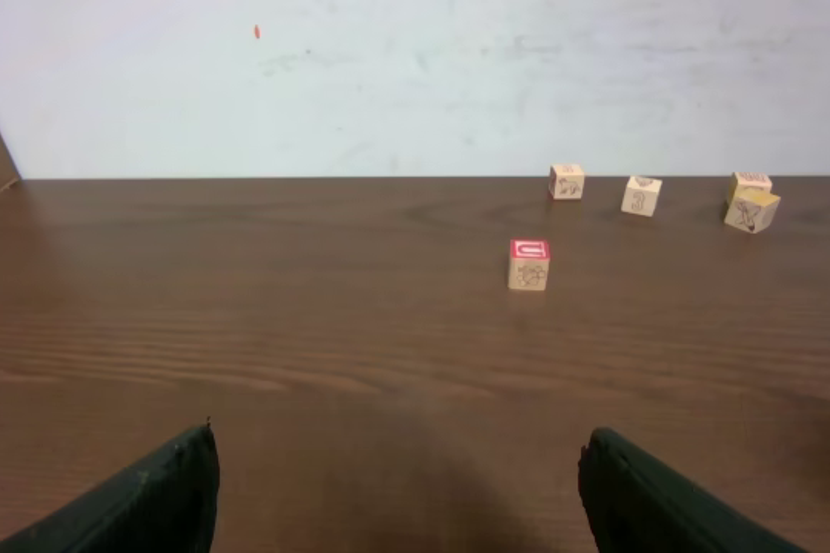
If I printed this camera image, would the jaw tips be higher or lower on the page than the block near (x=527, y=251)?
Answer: lower
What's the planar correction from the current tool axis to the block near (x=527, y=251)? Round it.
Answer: right: 10 centimetres, down: 8 centimetres
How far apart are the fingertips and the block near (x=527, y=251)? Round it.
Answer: 32 centimetres
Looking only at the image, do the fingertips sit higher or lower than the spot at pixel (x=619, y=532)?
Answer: higher
